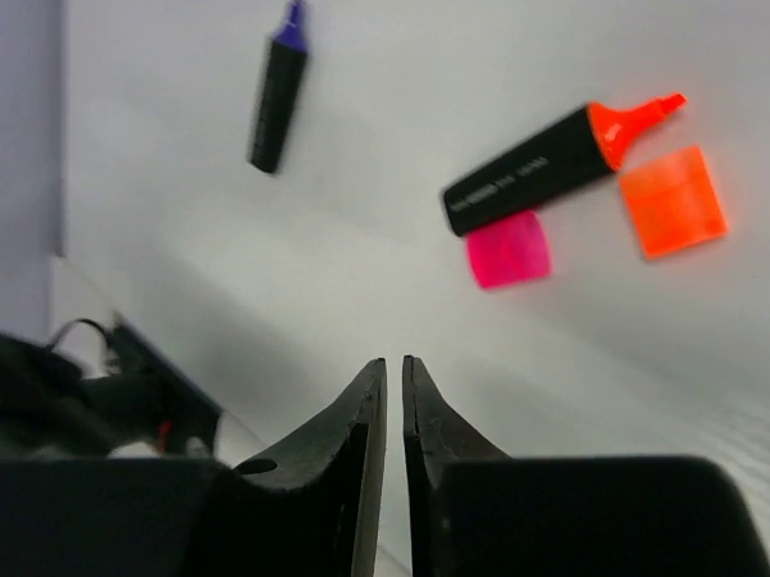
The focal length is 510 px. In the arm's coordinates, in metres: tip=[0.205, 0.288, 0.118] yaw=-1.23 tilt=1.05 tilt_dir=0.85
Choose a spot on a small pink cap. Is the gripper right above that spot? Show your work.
Small pink cap: pixel (507, 250)
Spot straight below the gripper: (537, 346)
Error right in the picture ≈ -0.005 m
Error up in the picture ≈ 0.039 m
Picture right, in the arm's axes = (cos(yaw), sin(yaw)) = (cos(-1.23), sin(-1.23)) = (0.334, -0.942)
Picture up, in the arm's axes = (-sin(yaw), cos(yaw)) = (0.942, 0.334)
Move = error right × picture right + error up × picture up = -0.005 × (0.334, -0.942) + 0.039 × (0.942, 0.334) = (0.035, 0.018) m
Goal = tip + move = (0.205, 0.288) + (0.035, 0.018) = (0.240, 0.306) m
Length of the move = √(0.035² + 0.018²) = 0.039 m
Lined up (within 0.02 m)? 0.039 ≥ 0.02, so no
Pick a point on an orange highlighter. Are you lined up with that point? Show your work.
Orange highlighter: pixel (584, 146)
Spot straight below the gripper: (537, 346)
Error right in the picture ≈ 0.029 m
Error up in the picture ≈ 0.073 m
Picture right, in the arm's axes = (cos(yaw), sin(yaw)) = (cos(-1.23), sin(-1.23)) = (0.334, -0.942)
Picture up, in the arm's axes = (-sin(yaw), cos(yaw)) = (0.942, 0.334)
Move = error right × picture right + error up × picture up = 0.029 × (0.334, -0.942) + 0.073 × (0.942, 0.334) = (0.078, -0.003) m
Goal = tip + move = (0.205, 0.288) + (0.078, -0.003) = (0.283, 0.285) m
Length of the move = √(0.078² + (-0.003)²) = 0.078 m
Lined up (within 0.02 m)? 0.078 ≥ 0.02, so no
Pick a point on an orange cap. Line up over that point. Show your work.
Orange cap: pixel (670, 198)
Spot straight below the gripper: (537, 346)
Error right in the picture ≈ 0.056 m
Error up in the picture ≈ 0.052 m
Picture right, in the arm's axes = (cos(yaw), sin(yaw)) = (cos(-1.23), sin(-1.23)) = (0.334, -0.942)
Picture up, in the arm's axes = (-sin(yaw), cos(yaw)) = (0.942, 0.334)
Move = error right × picture right + error up × picture up = 0.056 × (0.334, -0.942) + 0.052 × (0.942, 0.334) = (0.068, -0.035) m
Goal = tip + move = (0.205, 0.288) + (0.068, -0.035) = (0.273, 0.253) m
Length of the move = √(0.068² + (-0.035)²) = 0.076 m
Lined up before the move (within 0.02 m)? 0.076 ≥ 0.02, so no
